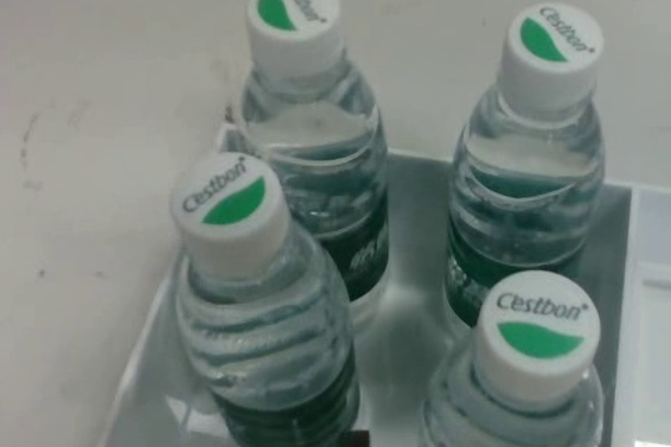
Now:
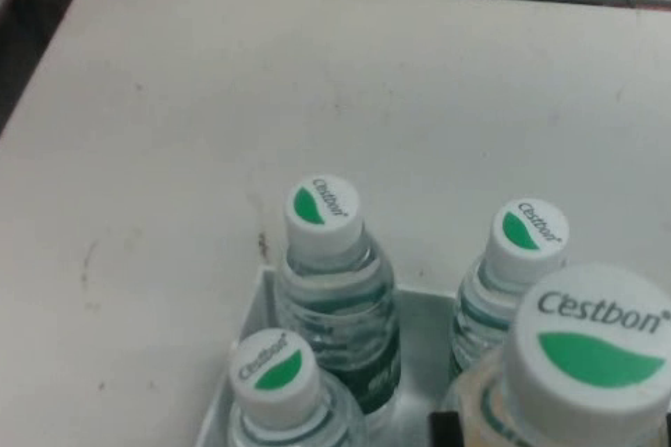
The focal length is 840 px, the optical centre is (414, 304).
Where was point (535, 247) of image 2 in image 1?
[561, 58]
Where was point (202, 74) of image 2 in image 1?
out of view
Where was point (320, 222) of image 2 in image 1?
[291, 28]
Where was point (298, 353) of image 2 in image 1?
[260, 181]
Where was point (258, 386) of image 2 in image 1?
[207, 220]
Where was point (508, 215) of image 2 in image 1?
[527, 21]
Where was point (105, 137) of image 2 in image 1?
out of view
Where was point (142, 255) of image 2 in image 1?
[90, 129]
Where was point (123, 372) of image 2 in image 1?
[66, 258]
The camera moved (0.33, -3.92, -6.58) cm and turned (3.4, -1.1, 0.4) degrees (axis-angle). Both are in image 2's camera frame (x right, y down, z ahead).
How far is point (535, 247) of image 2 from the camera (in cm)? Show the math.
In image 1: (561, 58)
Lens distortion: small
Without the rotation = (561, 58) rotated by (-3.4, 1.1, -0.4) degrees = (574, 109)
Parallax in y = 109 − 247 = -138 px
Pixels from centre = 109 − 304 = -195 px
Depth = (focal length × move down − pixels from centre × move ahead) / parallax = (840 × (-3.92) − (-195) × (-6.58)) / (-138) = (-3292.8 − 1283.1) / (-138) = -4575.9 / (-138) = 33.2 cm
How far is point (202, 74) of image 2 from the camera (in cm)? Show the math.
In image 1: out of view, so can't triangulate
Estimated depth ≈ 66.8 cm
